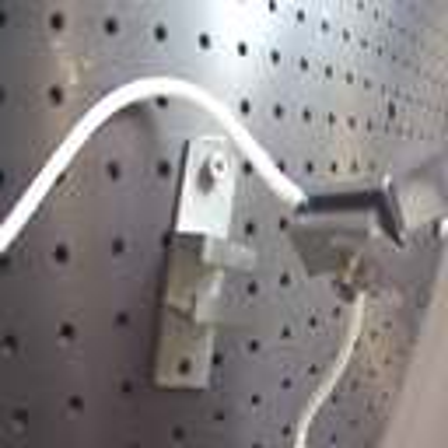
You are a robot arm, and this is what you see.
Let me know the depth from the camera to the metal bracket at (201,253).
0.145m.

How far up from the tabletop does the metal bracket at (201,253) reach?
0.028m.

